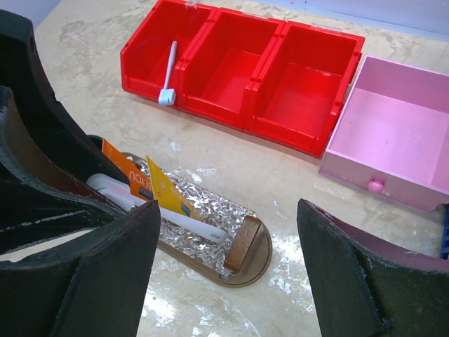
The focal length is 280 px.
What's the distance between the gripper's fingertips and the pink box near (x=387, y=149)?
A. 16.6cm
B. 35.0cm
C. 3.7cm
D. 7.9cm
B.
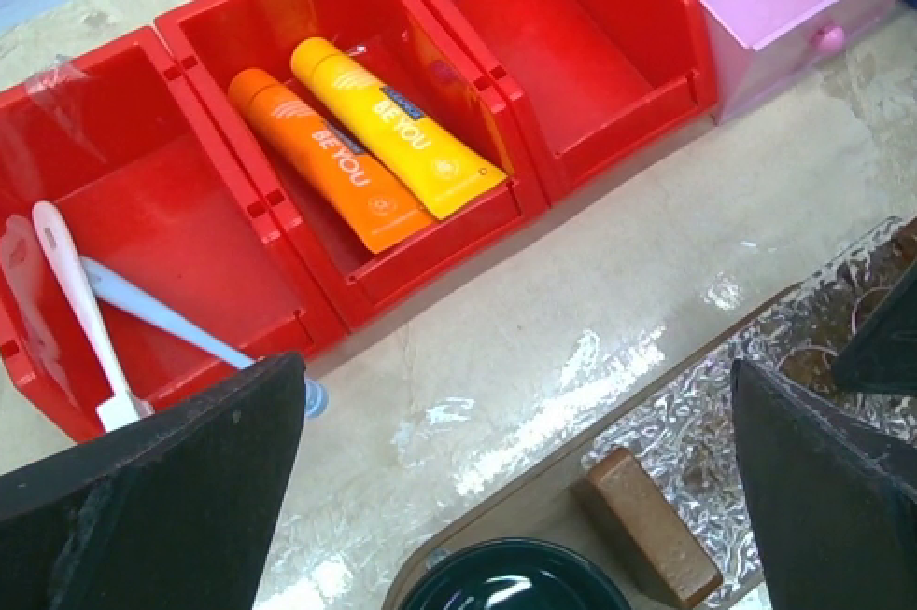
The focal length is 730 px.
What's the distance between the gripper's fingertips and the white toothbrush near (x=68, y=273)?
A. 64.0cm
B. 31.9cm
B.
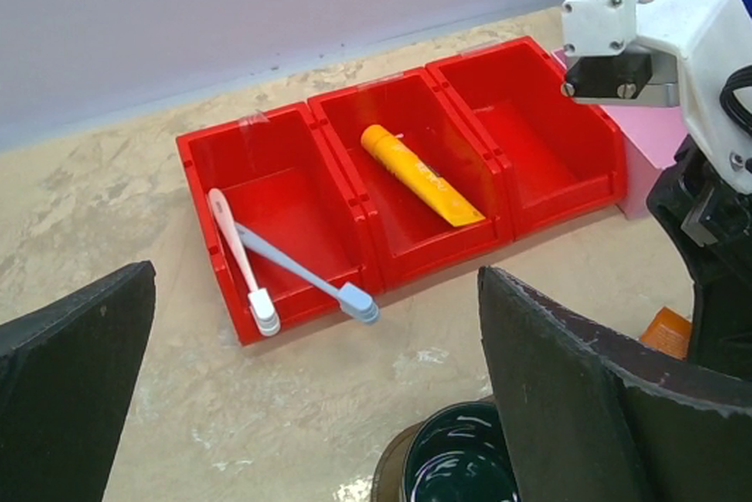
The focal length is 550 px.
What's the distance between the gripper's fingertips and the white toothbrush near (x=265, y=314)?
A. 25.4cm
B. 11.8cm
A.
